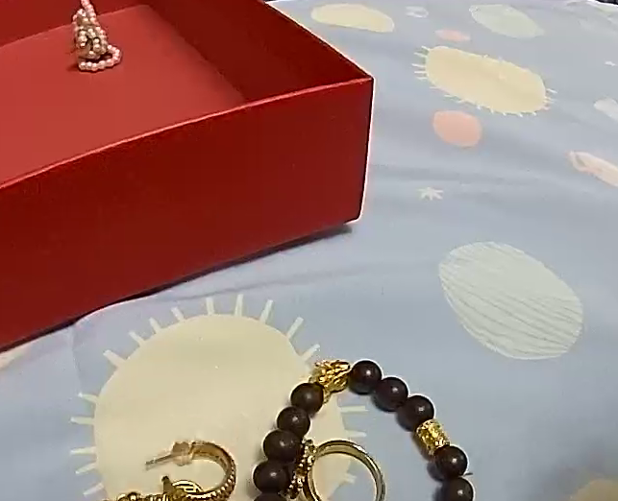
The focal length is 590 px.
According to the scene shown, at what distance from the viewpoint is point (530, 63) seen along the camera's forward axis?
12.14 inches

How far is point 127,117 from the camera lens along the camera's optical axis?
0.776ft

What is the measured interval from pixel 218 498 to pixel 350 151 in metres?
0.098

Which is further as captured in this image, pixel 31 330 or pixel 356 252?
pixel 356 252

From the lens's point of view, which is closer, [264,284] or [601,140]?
[264,284]

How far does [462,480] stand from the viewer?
0.127 m

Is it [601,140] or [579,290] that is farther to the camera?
[601,140]

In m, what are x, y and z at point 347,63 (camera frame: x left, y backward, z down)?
(-0.011, -0.161, -0.053)

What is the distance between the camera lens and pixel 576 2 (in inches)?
16.43

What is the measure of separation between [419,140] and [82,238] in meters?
0.141

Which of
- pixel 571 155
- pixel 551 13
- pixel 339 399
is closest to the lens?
pixel 339 399

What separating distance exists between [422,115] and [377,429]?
0.495 ft

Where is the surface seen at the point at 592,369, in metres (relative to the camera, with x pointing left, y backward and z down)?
(-0.083, -0.158, 0.031)

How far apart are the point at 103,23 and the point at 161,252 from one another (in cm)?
22.1

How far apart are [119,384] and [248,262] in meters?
0.053

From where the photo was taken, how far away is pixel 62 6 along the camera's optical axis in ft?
1.012

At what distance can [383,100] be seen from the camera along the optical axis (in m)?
0.255

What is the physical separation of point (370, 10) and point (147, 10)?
0.132 metres

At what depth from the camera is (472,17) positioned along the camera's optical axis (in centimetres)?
35.5

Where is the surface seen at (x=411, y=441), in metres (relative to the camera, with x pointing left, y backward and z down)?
(-0.025, -0.138, 0.046)

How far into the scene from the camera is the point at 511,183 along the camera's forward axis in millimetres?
216

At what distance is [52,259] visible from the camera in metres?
0.139

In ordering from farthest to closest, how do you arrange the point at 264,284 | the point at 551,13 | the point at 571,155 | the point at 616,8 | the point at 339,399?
the point at 616,8
the point at 551,13
the point at 571,155
the point at 264,284
the point at 339,399
